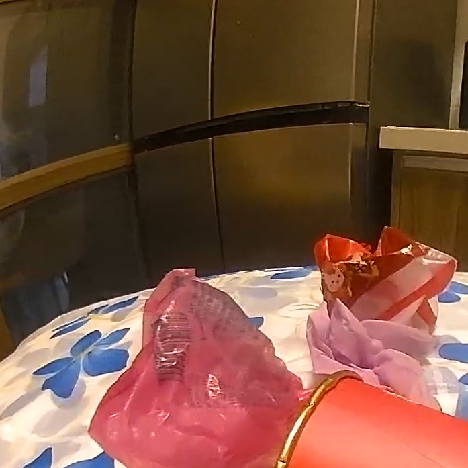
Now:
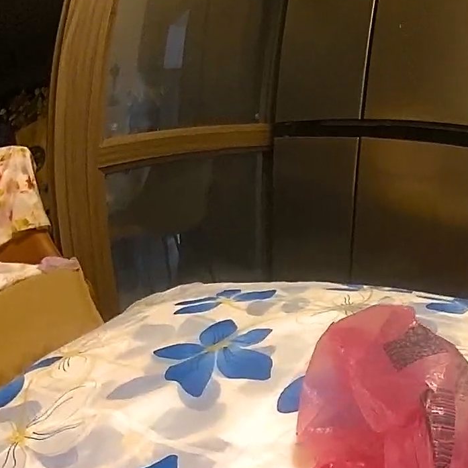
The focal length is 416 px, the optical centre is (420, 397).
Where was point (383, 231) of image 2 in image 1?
[247, 223]
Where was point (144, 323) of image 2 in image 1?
[27, 353]
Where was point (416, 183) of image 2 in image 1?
[270, 170]
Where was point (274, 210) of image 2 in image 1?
[145, 226]
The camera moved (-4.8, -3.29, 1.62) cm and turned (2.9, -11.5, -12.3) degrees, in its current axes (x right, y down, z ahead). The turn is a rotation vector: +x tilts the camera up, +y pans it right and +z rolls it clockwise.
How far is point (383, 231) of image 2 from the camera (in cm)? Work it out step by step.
In image 1: (247, 223)
Lens distortion: too large to triangulate
Estimated depth ≈ 87.5 cm
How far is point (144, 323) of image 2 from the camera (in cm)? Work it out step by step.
In image 1: (27, 353)
Lens distortion: too large to triangulate
Estimated depth ≈ 30.5 cm
